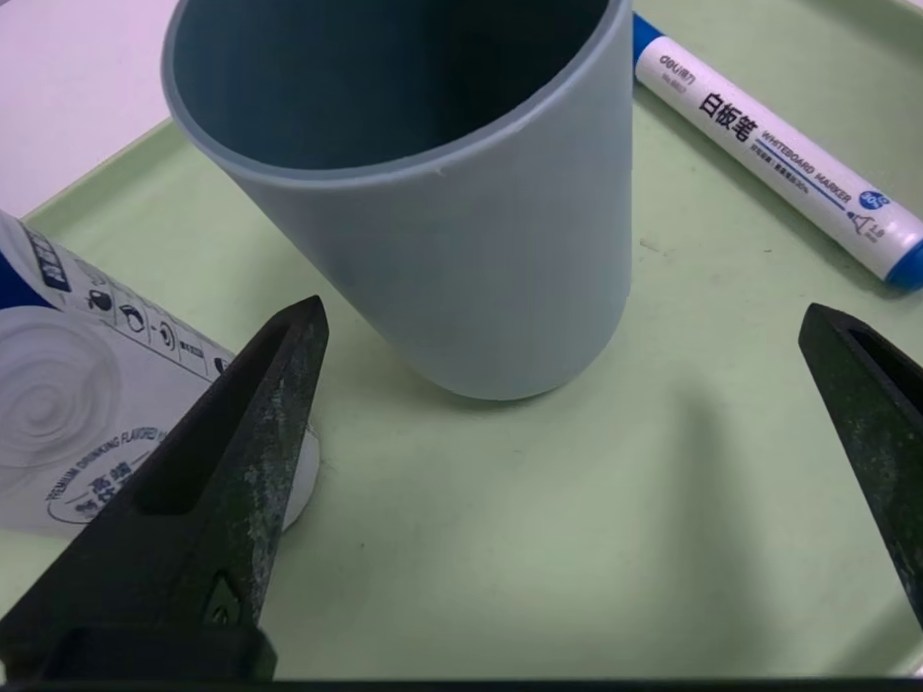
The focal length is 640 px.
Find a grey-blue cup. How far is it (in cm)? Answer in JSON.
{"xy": [406, 107], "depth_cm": 14.9}
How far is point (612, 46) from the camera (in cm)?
8.6
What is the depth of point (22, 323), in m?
0.092
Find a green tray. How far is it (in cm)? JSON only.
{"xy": [607, 530], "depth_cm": 15.8}
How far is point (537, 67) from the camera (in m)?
0.139
